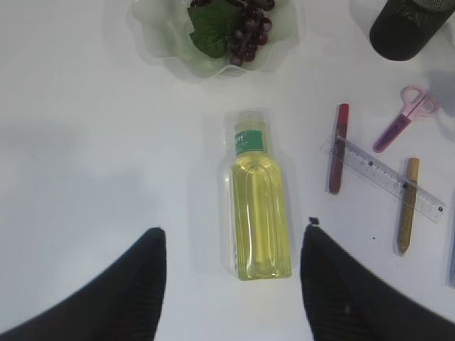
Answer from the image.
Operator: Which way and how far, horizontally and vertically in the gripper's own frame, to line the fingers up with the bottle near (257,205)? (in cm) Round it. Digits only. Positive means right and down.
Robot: 3, 12
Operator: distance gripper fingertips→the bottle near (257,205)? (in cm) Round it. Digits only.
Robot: 29
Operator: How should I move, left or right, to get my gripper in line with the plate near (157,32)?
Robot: left
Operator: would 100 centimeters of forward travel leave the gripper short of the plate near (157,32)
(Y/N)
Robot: N
